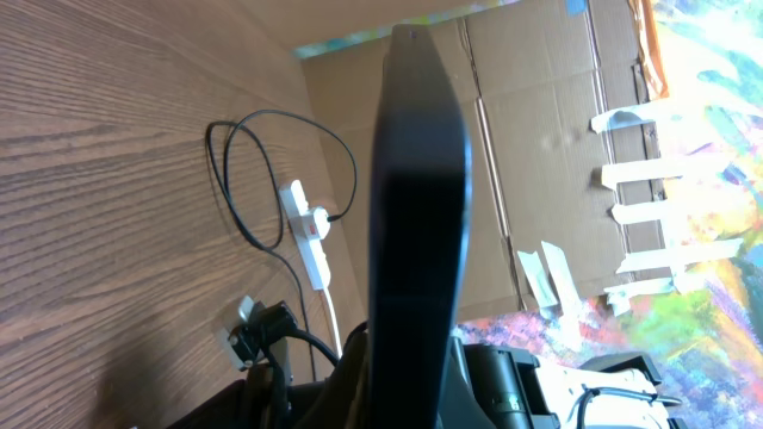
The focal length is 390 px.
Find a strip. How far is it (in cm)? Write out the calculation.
Position in the image: (684, 255)
Opposite edges: (621, 263), (738, 247)
Apparent size = √((738 - 621)² + (263 - 247)²) = 118 px
True size ≈ 30.6 cm
Distance from the camera = focal length · true size / apparent size = 390 · 30.6 / 118 = 101.1 cm
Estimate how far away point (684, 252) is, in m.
1.048
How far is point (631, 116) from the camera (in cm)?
100.3
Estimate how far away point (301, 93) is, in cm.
96.5
